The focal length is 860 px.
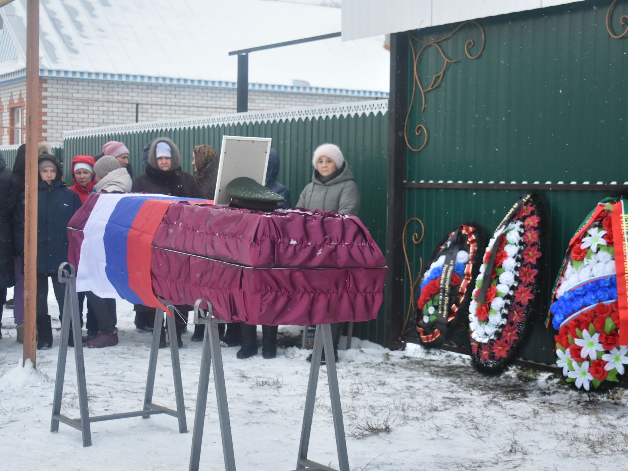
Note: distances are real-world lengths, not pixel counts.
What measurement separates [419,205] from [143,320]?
277 centimetres

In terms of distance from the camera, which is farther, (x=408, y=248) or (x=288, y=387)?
(x=408, y=248)

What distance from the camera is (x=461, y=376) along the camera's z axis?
6.24 meters

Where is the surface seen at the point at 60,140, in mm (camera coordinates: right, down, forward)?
(-5160, -1936, 17539)

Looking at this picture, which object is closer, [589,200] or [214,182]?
[589,200]

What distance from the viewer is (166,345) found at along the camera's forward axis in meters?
7.31

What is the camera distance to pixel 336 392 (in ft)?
12.8

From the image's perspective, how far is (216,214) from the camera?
3.72 metres

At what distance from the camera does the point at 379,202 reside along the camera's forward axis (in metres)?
7.38

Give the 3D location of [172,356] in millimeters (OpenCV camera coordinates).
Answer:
(-808, 690, 4917)

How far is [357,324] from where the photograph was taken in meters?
7.58

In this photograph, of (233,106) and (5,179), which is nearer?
(5,179)

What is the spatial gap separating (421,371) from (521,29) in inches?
103

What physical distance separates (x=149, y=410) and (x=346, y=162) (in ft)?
9.33

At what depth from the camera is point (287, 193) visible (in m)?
7.18

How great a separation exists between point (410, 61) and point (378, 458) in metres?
3.76

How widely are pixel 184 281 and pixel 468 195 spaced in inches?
133

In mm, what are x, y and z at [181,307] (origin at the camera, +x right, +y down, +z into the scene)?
(-998, 544, 6514)

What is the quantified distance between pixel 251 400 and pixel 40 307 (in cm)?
238

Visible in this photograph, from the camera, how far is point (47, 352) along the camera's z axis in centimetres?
686

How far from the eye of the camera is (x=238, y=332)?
288 inches

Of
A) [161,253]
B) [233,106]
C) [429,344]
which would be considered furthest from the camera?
[233,106]

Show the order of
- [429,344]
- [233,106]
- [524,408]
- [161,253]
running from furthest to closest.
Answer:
[233,106], [429,344], [524,408], [161,253]
